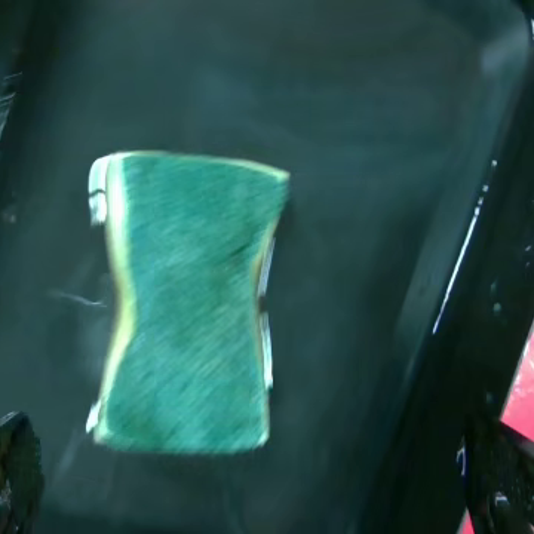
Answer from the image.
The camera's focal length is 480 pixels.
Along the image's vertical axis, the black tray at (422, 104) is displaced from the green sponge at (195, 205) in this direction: up.
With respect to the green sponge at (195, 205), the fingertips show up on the right side of the frame.
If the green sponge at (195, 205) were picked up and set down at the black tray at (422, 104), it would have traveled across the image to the right.
